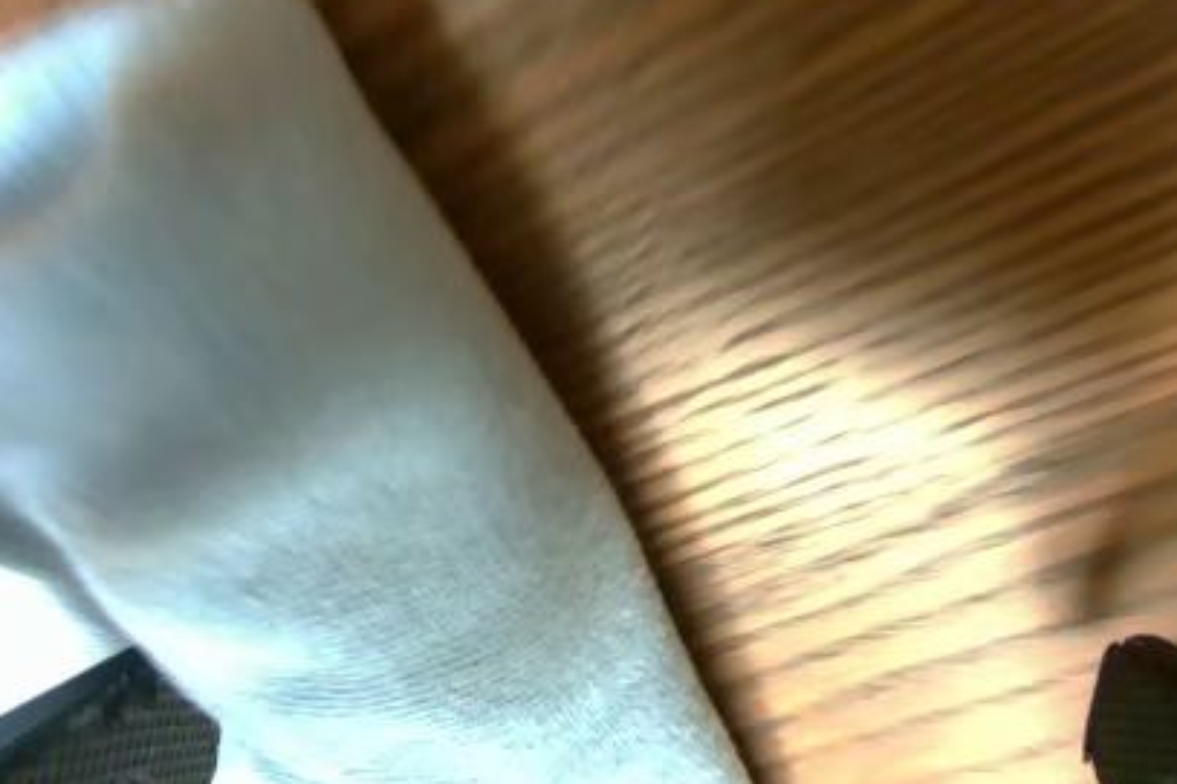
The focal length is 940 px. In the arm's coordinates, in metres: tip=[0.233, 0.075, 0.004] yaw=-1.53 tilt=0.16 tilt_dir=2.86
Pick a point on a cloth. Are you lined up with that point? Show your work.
Cloth: at (131, 357)
Spot straight below the gripper: (655, 624)
Offset right in the picture ≈ -0.049 m
Offset up in the picture ≈ 0.032 m
Picture right, in the arm's axes = (cos(yaw), sin(yaw)) = (cos(-1.53), sin(-1.53)) = (0.041, -0.999)
Picture up, in the arm's axes = (-sin(yaw), cos(yaw)) = (0.999, 0.041)
Move = offset right × picture right + offset up × picture up = -0.049 × (0.041, -0.999) + 0.032 × (0.999, 0.041) = (0.030, 0.050) m
New position = tip + move = (0.233, 0.075) + (0.030, 0.050) = (0.263, 0.125) m
Length of the move = √(0.030² + 0.050²) = 0.058 m
Lined up (within 0.02 m)? 0.058 ≥ 0.02, so no
